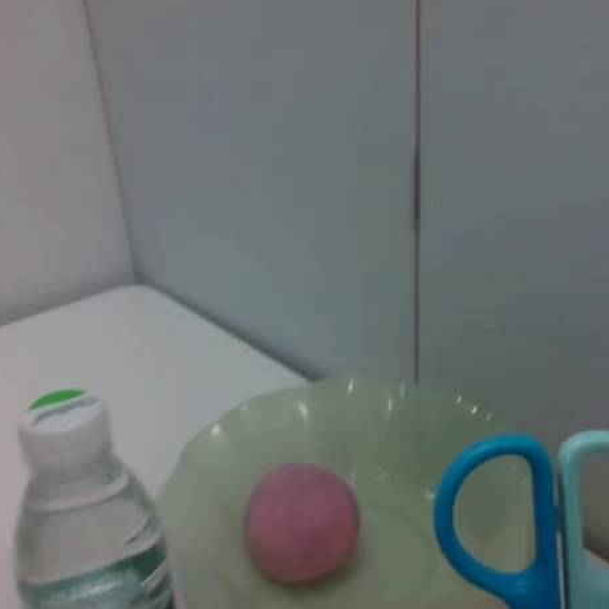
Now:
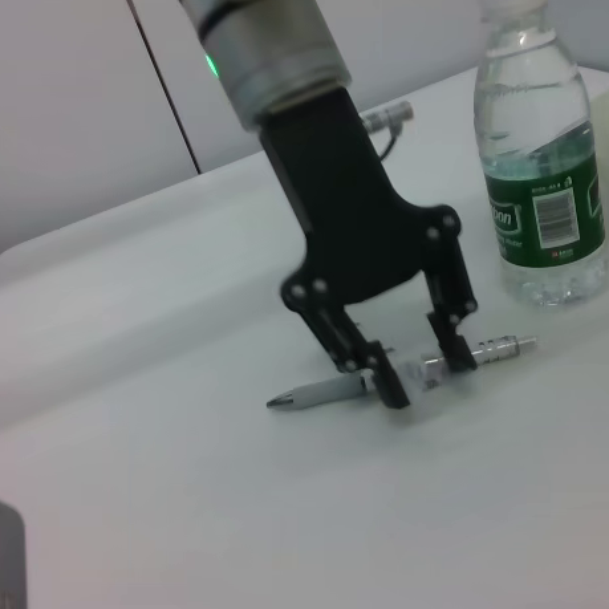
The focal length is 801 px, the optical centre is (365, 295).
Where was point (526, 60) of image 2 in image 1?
[80, 518]
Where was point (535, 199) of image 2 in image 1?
out of view
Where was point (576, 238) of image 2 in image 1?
out of view
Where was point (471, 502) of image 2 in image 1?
out of view
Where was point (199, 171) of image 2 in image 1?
out of view
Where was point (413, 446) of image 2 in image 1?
out of view
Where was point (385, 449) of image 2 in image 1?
out of view
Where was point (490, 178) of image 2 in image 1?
out of view
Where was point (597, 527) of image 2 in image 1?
out of view
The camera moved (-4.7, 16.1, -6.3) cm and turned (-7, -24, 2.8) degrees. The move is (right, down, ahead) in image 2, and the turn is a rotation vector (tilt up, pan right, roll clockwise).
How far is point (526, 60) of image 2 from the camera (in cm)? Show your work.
In image 1: (80, 518)
Lens distortion: small
With the camera's turn undone = (80, 518) rotated by (7, 24, -2.8) degrees = (438, 410)
Parallax in y = 410 - 60 = 350 px
Pixels from centre = 410 - 295 = 115 px
Depth = (focal length * move down - pixels from centre * move ahead) / parallax = (801 * 16.1 - 115 * (-6.3)) / 350 = (12896.1 - (-724.5)) / 350 = 13620.6 / 350 = 38.9 cm
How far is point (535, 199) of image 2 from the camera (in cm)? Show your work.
In image 1: out of view, so can't triangulate
Estimated depth ≈ 41.7 cm
